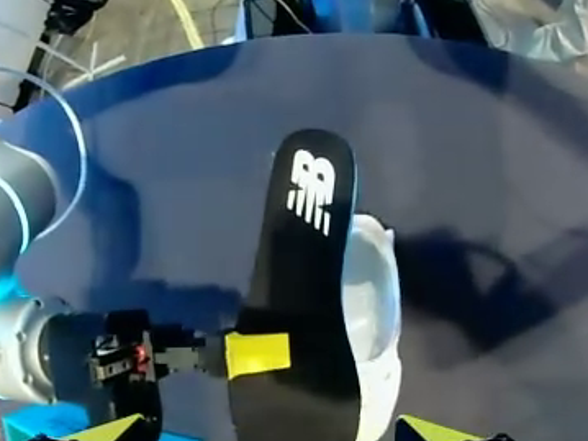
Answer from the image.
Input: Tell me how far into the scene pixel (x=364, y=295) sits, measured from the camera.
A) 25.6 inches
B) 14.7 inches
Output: B)
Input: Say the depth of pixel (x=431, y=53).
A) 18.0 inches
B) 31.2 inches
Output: A)
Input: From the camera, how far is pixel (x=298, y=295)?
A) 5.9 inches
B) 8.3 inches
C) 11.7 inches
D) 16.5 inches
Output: B)
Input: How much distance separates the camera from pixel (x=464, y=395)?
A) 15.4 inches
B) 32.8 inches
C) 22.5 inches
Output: A)
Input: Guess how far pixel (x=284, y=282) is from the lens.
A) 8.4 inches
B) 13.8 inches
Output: A)
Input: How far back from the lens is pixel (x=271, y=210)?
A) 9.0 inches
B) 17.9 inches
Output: A)
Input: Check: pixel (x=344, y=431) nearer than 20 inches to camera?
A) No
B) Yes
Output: B)
